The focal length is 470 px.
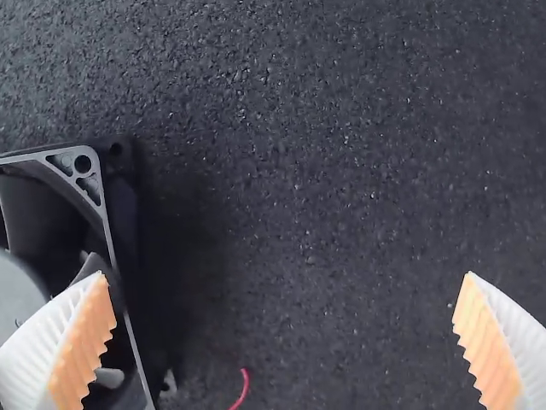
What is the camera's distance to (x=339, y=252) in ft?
0.474

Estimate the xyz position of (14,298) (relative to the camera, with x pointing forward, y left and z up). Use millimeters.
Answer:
(114, 77, -24)

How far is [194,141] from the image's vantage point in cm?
13.5

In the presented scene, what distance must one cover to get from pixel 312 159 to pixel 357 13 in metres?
0.047

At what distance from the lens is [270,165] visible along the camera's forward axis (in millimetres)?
137

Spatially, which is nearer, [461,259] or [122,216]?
[122,216]

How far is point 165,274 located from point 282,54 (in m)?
0.077

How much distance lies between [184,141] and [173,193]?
0.016m

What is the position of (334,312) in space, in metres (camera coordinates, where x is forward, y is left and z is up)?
(0.150, -0.018, -0.031)

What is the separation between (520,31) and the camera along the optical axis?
129mm

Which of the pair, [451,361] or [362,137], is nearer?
[362,137]

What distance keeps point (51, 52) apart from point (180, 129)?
0.053 meters

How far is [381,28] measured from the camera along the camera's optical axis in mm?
129

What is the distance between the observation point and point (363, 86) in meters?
0.133

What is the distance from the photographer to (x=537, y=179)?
0.464 ft

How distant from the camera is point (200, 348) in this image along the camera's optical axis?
151 millimetres

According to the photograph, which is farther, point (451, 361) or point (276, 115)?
point (451, 361)

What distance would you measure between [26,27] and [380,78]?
0.117 metres

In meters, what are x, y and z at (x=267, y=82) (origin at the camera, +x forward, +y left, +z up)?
(0.131, 0.003, 0.038)

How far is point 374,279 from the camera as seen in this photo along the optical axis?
0.147 metres
